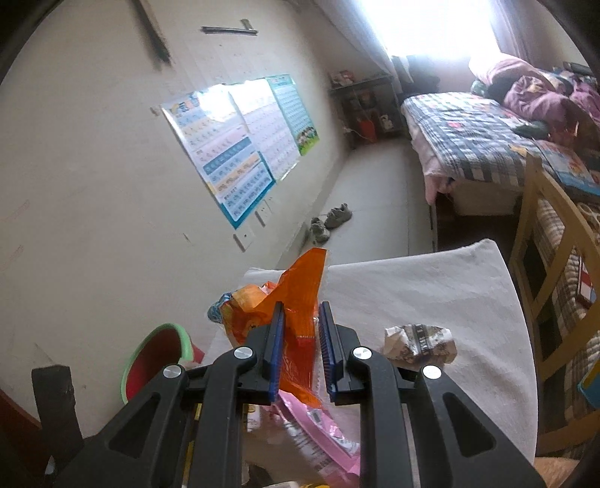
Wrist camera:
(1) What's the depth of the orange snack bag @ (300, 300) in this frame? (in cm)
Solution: 11.5 cm
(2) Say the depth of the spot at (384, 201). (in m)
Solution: 1.331 m
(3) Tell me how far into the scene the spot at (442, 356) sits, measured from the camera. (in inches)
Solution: 8.4 in
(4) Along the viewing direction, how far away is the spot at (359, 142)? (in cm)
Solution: 226.8 cm
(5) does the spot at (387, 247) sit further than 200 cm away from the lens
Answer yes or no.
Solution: No
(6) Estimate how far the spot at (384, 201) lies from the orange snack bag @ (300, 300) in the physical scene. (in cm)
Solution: 136.6 cm
